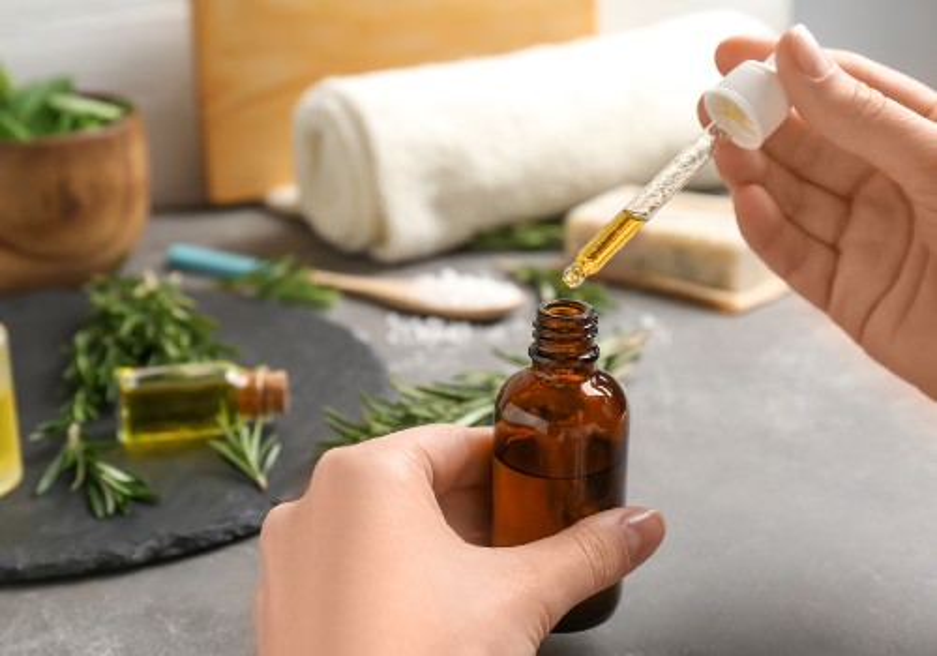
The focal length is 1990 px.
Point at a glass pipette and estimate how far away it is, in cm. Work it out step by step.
Pixel: (731, 120)
Endpoints: (566, 283), (776, 74)
Apparent size = √((776 - 566)² + (283 - 74)²) = 296 px
Real size ≈ 7.7 cm
Distance from the camera = focal length × real size / apparent size = 1990 × 7.7 / 296 = 51.8 cm
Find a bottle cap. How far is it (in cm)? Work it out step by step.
Pixel: (748, 104)
Endpoints: (733, 141), (773, 55)
Apparent size = √((773 - 733)² + (141 - 55)²) = 95 px
Real size ≈ 2.5 cm
Distance from the camera = focal length × real size / apparent size = 1990 × 2.5 / 95 = 52.4 cm
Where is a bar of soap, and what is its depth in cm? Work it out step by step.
Pixel: (681, 250)
Endpoints: (566, 216), (786, 285)
Apparent size = √((786 - 566)² + (285 - 216)²) = 231 px
Real size ≈ 8.6 cm
Distance from the camera = focal length × real size / apparent size = 1990 × 8.6 / 231 = 74.1 cm
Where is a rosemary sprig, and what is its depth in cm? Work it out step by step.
Pixel: (458, 394)
Endpoints: (323, 443), (641, 345)
Apparent size = √((641 - 323)² + (443 - 345)²) = 333 px
Real size ≈ 10.2 cm
Distance from the camera = focal length × real size / apparent size = 1990 × 10.2 / 333 = 61.0 cm
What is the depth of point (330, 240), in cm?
79.9
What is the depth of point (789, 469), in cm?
59.8
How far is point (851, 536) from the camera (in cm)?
56.0
